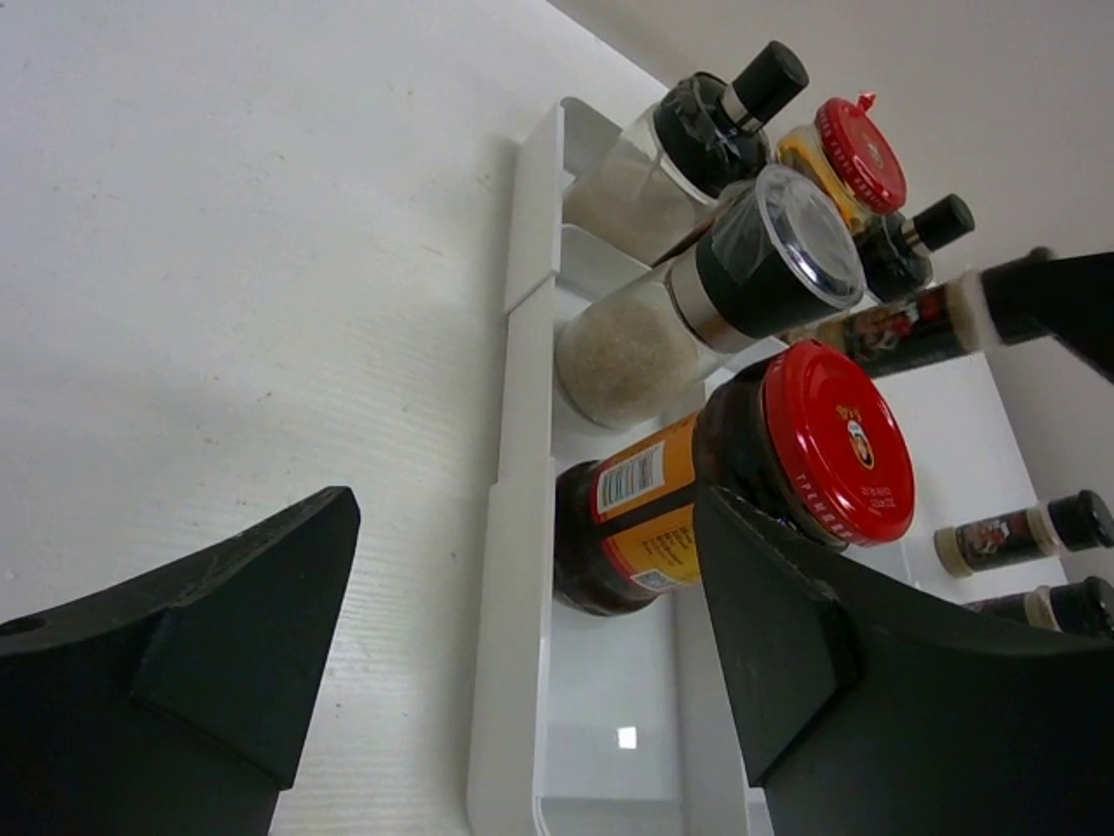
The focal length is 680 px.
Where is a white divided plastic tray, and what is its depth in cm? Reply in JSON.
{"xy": [601, 721], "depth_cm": 27.7}
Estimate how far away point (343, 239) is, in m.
0.296
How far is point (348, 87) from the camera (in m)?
0.333
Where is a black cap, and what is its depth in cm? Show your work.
Location: (1081, 518)
Endpoints: (1074, 497), (1092, 548)
Size in pixels = √((1092 - 1074)² + (548 - 497)²) = 54 px
Real size ≈ 3.4 cm
Distance from the camera = focal length × real size / size in pixels = 680 × 3.4 / 54 = 42.8 cm
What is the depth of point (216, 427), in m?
0.233
